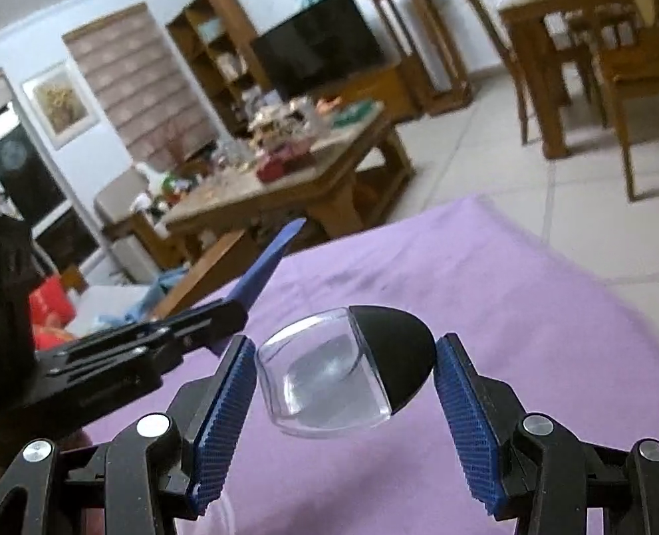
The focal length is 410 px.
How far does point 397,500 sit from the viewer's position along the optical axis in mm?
179

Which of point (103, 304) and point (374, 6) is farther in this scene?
point (374, 6)

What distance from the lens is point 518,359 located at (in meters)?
0.207

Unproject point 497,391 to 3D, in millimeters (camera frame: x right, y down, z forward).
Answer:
(41, 31, 93)

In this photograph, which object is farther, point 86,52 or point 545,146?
point 86,52

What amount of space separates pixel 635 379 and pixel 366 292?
216 mm

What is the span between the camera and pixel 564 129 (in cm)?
181.9

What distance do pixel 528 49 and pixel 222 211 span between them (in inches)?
64.88

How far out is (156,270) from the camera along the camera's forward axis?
295.9 cm

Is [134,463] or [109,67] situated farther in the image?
[109,67]

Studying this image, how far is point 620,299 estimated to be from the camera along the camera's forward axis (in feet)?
0.643

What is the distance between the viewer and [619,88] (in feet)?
3.299

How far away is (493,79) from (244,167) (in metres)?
2.189

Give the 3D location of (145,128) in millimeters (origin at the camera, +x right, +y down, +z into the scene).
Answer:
(-1800, -1329, 3555)

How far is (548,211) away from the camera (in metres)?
1.415

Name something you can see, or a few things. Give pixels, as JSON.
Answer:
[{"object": "clear cup", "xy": [338, 375]}]

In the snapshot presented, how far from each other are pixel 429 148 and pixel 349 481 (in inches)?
98.81

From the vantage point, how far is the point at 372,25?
9.633ft
